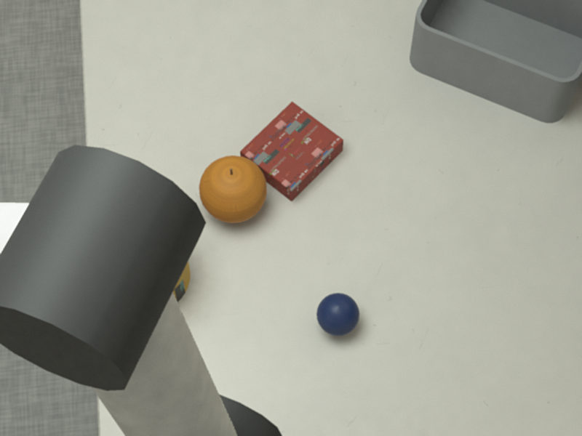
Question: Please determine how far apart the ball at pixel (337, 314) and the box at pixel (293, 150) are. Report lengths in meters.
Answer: ~0.20 m

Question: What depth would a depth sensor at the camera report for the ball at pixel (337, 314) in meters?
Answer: ~1.19 m

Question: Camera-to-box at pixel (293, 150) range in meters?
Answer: ~1.29 m

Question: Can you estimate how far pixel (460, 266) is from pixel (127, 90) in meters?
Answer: ~0.42 m

